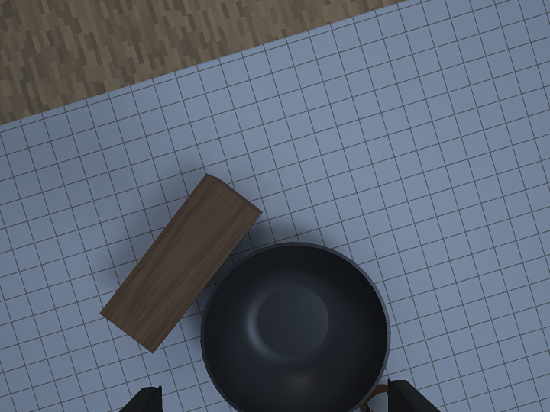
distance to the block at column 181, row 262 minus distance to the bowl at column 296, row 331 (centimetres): -6.2
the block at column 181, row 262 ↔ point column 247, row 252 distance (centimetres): 8.0
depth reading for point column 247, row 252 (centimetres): 34.9
